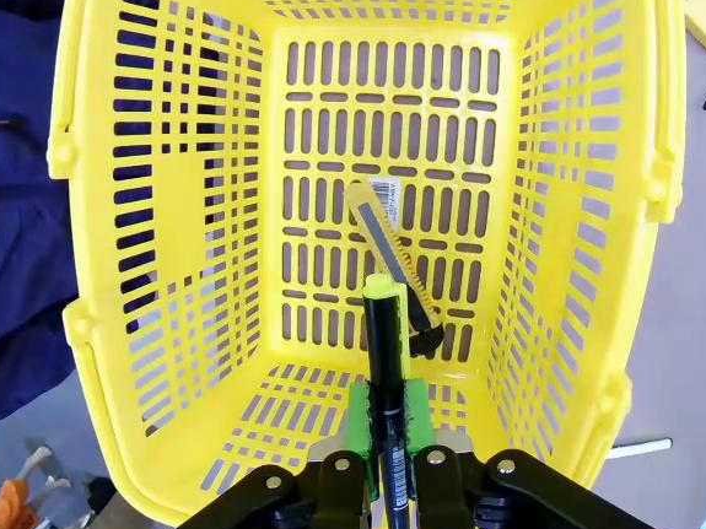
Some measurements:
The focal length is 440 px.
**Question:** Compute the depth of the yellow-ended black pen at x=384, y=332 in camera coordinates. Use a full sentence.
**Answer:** The yellow-ended black pen at x=384, y=332 lies at roughly 13.1 centimeters from the camera.

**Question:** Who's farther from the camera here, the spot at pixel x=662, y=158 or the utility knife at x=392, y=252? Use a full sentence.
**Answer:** From the camera's viewpoint, the farther of the spot at pixel x=662, y=158 and the utility knife at x=392, y=252 is the utility knife at x=392, y=252.

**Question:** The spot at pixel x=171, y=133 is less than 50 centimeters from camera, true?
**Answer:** Yes.

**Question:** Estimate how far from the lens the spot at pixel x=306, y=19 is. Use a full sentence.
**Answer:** The estimated depth of the spot at pixel x=306, y=19 from the camera is 30.3 centimeters.

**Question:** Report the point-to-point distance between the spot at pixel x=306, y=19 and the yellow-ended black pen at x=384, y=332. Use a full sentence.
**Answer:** A straight line from the spot at pixel x=306, y=19 to the yellow-ended black pen at x=384, y=332 would be 27.4 centimeters long.

